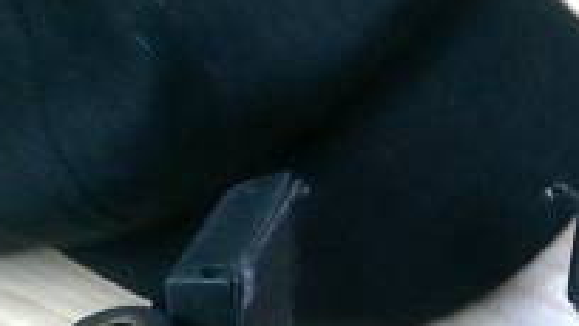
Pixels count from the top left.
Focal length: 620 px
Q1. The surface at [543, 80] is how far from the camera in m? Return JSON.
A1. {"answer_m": 0.163}

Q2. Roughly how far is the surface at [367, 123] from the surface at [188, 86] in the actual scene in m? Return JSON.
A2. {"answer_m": 0.046}

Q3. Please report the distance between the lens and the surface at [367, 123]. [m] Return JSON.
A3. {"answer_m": 0.156}

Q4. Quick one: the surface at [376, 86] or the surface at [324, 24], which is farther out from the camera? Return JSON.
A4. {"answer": "surface at [376, 86]"}

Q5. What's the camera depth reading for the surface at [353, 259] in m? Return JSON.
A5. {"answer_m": 0.153}

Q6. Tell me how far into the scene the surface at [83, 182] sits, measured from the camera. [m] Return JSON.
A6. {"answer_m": 0.140}

